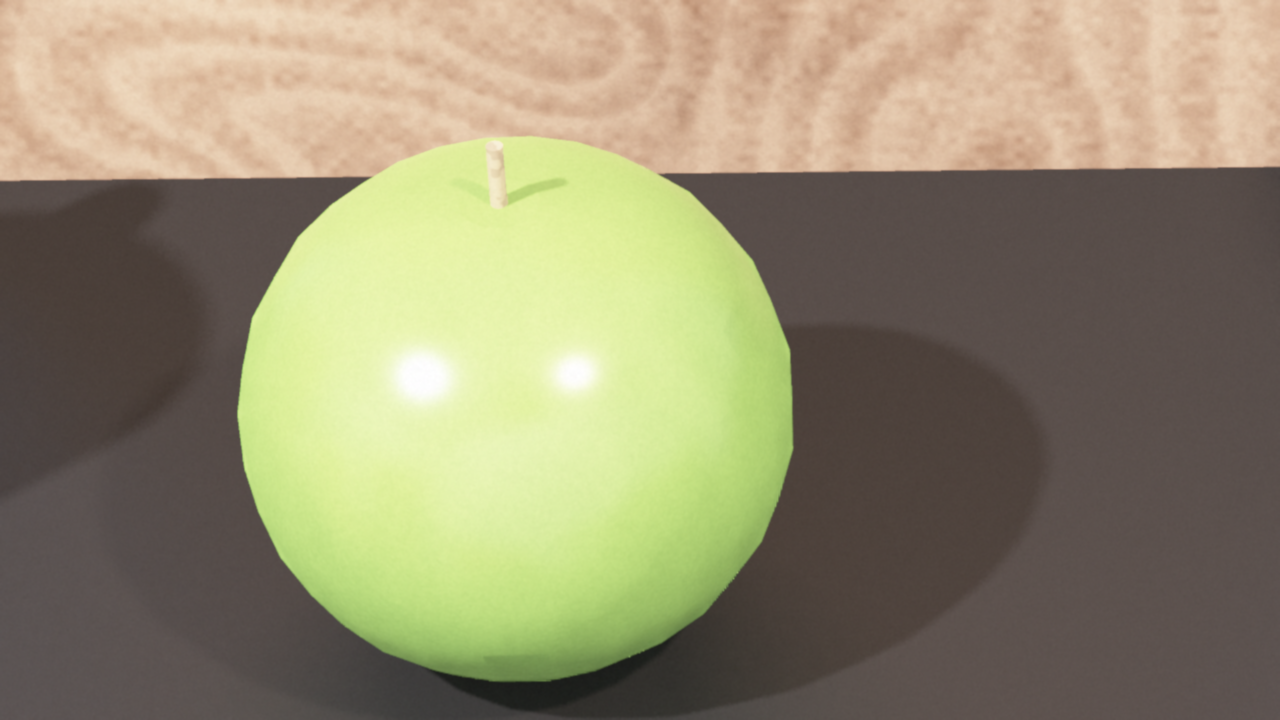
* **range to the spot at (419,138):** 914 mm.
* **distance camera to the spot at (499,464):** 768 mm.
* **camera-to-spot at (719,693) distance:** 812 mm.
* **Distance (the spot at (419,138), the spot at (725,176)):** 51 mm.
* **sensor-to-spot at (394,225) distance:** 785 mm.
